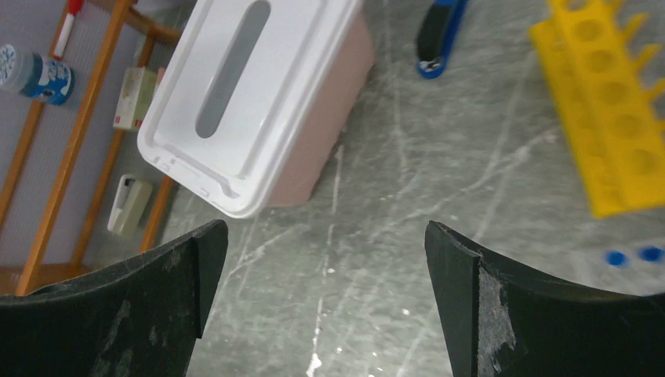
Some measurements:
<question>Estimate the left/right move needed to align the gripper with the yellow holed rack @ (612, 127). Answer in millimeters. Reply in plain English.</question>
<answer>Lining my fingers up with the yellow holed rack takes a sideways move of 244 mm right.</answer>
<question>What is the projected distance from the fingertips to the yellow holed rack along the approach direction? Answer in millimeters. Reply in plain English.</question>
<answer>The approach depth from the fingertips to the yellow holed rack is about 148 mm.</answer>
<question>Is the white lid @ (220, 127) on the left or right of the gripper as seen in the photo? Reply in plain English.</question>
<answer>Horizontally, the white lid @ (220, 127) is offset from the gripper to the left.</answer>
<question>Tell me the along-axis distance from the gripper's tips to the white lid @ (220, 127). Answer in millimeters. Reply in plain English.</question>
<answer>In the pointing direction, the distance still to close between the jaws and the white lid @ (220, 127) is 210 mm.</answer>
